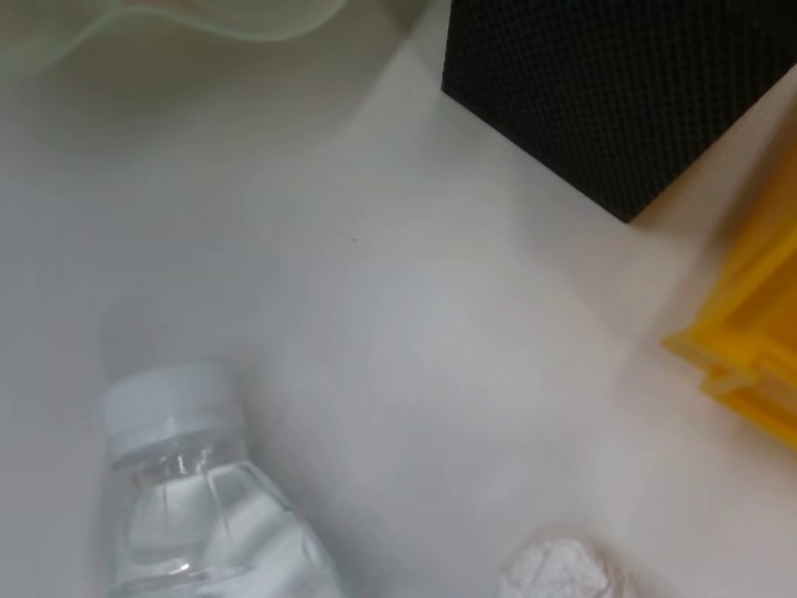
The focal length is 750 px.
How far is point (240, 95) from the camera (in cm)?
23.2
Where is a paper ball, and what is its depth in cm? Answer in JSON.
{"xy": [561, 574], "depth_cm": 20.4}
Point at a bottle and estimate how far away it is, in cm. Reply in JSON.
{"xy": [201, 500], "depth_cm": 18.7}
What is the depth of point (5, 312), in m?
0.220
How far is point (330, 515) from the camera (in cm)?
20.8
